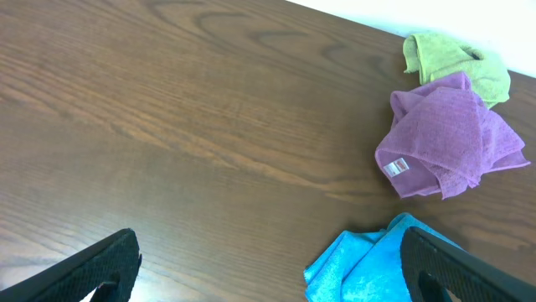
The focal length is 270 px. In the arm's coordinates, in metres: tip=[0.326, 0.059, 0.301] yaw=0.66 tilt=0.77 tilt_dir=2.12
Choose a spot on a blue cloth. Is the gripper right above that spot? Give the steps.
Blue cloth: pixel (354, 273)
Where the gripper would land: (242, 246)
Error right in the picture ≈ 0.144 m
Error up in the picture ≈ -0.032 m
Picture right, in the arm's axes = (cos(yaw), sin(yaw)) = (cos(0.66), sin(0.66)) = (0.790, 0.613)
Picture up, in the arm's axes = (-sin(yaw), cos(yaw)) = (-0.613, 0.790)
Move = error right × picture right + error up × picture up = 0.144 × (0.790, 0.613) + (-0.032) × (-0.613, 0.790) = (0.133, 0.063) m
Goal = tip + move = (0.326, 0.059) + (0.133, 0.063) = (0.459, 0.122) m
Length of the move = √(0.133² + 0.063²) = 0.147 m
Lined up (within 0.02 m)? 0.147 ≥ 0.02, so no
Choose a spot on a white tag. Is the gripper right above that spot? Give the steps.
White tag: pixel (397, 167)
Where the gripper would land: (242, 246)
Error right in the picture ≈ 0.236 m
Error up in the picture ≈ 0.118 m
Picture right, in the arm's axes = (cos(yaw), sin(yaw)) = (cos(0.66), sin(0.66)) = (0.790, 0.613)
Picture up, in the arm's axes = (-sin(yaw), cos(yaw)) = (-0.613, 0.790)
Move = error right × picture right + error up × picture up = 0.236 × (0.790, 0.613) + 0.118 × (-0.613, 0.790) = (0.114, 0.238) m
Goal = tip + move = (0.326, 0.059) + (0.114, 0.238) = (0.440, 0.297) m
Length of the move = √(0.114² + 0.238²) = 0.264 m
Lined up (within 0.02 m)? 0.264 ≥ 0.02, so no
